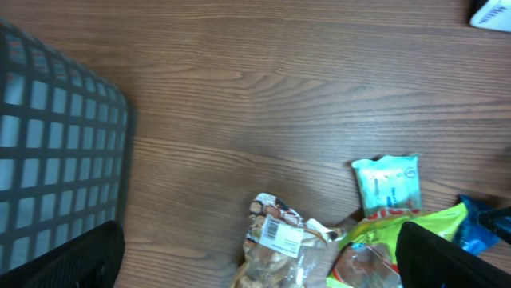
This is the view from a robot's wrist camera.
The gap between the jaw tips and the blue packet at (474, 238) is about 35.0 cm.
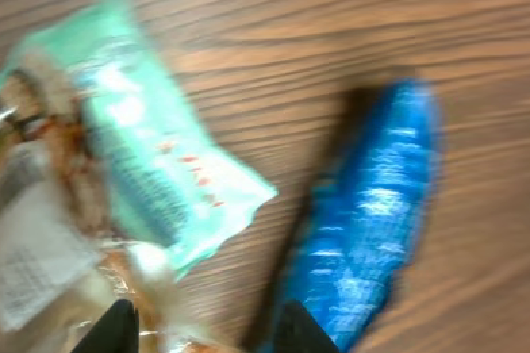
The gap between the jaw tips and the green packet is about 9.9 cm.
